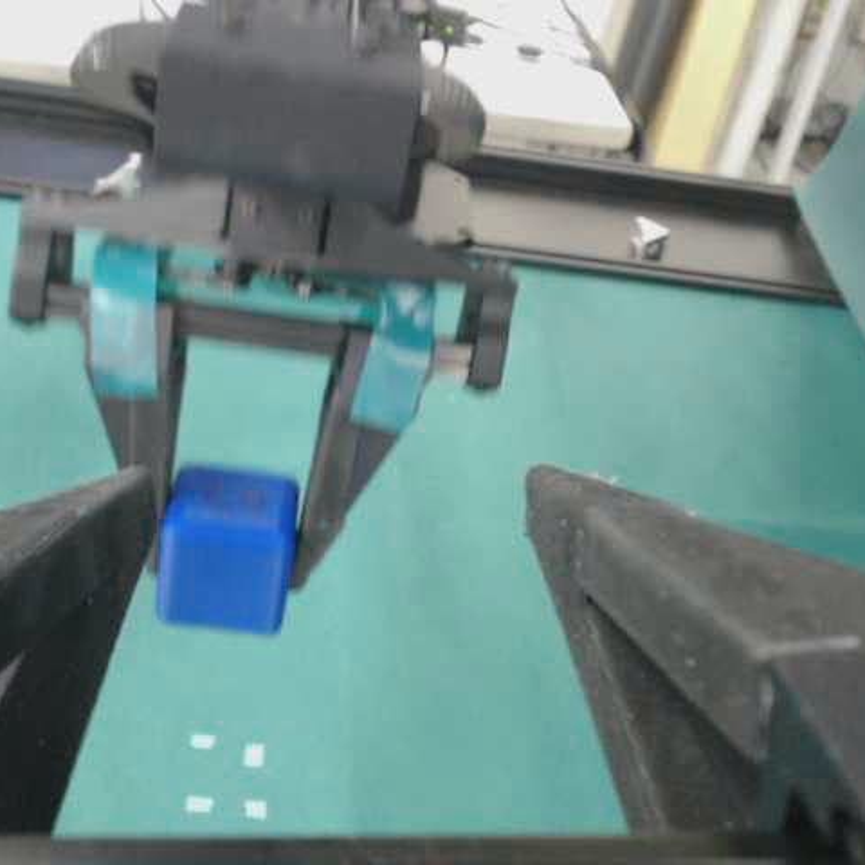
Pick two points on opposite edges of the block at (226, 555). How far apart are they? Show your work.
Actual size ≈ 3.8 cm
Endpoints: (218, 628), (236, 468)
Size in the image = √((236 − 218)² + (628 − 468)²) = 161 px
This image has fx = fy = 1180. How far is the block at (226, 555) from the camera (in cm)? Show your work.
Depth = focal length × actual size / size in the image = 1180 × 3.8 / 161 = 27.9 cm
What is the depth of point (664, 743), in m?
0.122
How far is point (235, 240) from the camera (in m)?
0.261
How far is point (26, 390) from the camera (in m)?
0.587
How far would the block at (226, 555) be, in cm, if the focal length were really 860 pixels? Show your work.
Depth = focal length × actual size / size in the image = 860 × 3.8 / 161 = 20.3 cm
